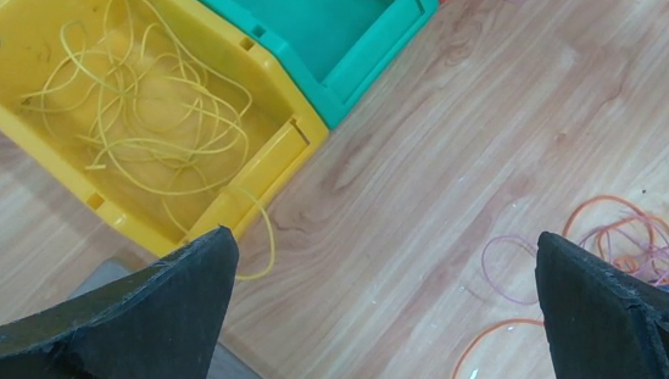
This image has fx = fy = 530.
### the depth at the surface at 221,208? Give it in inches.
12.1 inches

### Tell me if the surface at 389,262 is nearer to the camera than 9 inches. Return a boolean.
false

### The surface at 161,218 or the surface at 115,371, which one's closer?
the surface at 115,371

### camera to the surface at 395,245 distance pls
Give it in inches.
13.7 inches

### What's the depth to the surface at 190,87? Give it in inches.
14.5 inches

